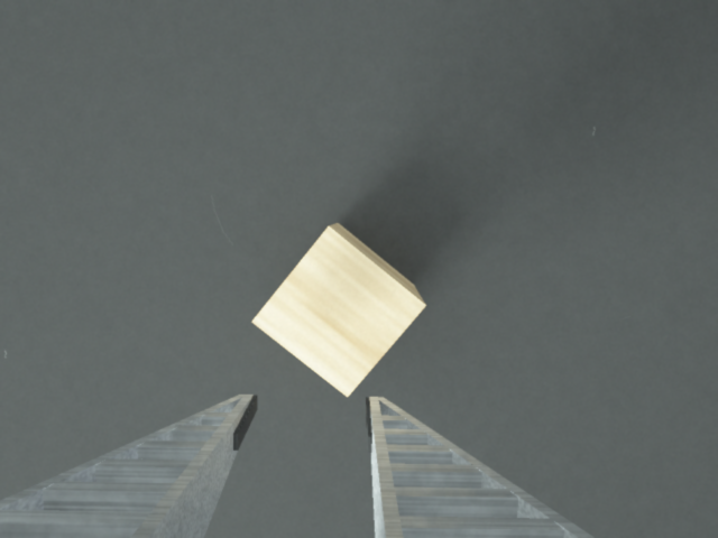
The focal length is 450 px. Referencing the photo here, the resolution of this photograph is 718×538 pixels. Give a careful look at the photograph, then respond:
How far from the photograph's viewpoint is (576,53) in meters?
0.16

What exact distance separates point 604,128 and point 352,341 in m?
0.12

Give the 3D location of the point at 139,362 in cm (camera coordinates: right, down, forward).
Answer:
(-8.9, 3.8, 18.1)

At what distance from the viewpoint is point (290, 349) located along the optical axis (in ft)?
0.46

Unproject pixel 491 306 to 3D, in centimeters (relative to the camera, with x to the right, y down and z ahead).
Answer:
(5.2, 1.5, 17.5)

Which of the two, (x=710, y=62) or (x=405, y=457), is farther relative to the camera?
(x=710, y=62)

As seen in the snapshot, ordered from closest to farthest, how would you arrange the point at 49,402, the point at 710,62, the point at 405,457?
the point at 405,457
the point at 710,62
the point at 49,402

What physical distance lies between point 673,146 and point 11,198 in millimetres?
252

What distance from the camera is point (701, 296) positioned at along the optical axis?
17.2 cm

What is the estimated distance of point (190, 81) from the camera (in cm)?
16.6

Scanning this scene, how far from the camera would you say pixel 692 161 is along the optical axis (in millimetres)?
166

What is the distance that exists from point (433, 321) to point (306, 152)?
8.1 cm

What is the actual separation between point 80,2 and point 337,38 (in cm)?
9.5

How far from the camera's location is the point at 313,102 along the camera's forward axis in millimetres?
166

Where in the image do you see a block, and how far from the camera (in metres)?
(340,308), 0.137 metres

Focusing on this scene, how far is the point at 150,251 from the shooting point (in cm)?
17.5

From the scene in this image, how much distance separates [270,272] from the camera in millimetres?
175

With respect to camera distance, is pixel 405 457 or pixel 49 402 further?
pixel 49 402
